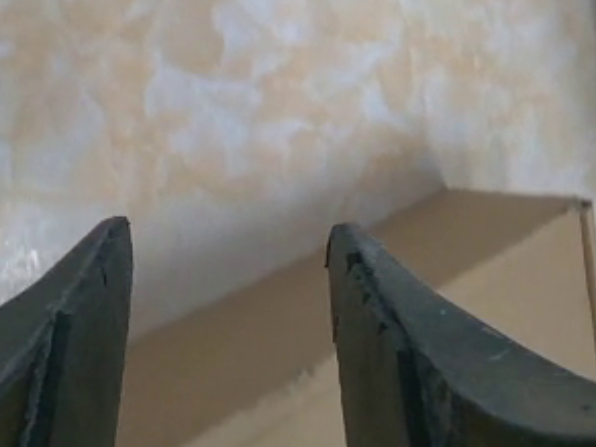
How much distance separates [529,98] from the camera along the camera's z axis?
0.365m

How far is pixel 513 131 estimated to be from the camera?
35.9 cm

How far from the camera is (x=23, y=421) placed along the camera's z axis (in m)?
0.076

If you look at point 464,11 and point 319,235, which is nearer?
point 319,235

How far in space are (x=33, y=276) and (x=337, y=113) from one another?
124 mm

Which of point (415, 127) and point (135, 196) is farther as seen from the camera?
point (415, 127)

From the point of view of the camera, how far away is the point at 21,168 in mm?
208

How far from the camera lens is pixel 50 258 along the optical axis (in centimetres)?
21.7

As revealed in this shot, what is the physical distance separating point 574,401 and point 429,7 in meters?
0.260

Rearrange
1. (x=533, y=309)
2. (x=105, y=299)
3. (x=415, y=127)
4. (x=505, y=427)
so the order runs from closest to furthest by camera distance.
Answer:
(x=505, y=427)
(x=105, y=299)
(x=533, y=309)
(x=415, y=127)

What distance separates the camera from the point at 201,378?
0.213 meters

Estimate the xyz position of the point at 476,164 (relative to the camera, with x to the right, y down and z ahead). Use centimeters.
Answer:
(7.5, -2.6, 34.2)

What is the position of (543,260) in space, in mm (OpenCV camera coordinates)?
(82, 12, 277)

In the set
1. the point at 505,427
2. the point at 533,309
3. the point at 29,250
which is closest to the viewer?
the point at 505,427

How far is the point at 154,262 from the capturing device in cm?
24.0

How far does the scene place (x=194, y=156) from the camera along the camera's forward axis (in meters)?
0.246

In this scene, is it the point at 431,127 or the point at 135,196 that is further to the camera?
the point at 431,127

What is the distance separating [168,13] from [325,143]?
77mm

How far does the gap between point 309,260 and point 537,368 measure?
192mm

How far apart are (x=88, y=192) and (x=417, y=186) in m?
0.143

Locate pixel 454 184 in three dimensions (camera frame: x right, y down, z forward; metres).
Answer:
(0.064, -0.017, 0.334)

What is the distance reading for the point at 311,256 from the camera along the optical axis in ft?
0.926

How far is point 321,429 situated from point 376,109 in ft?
0.429
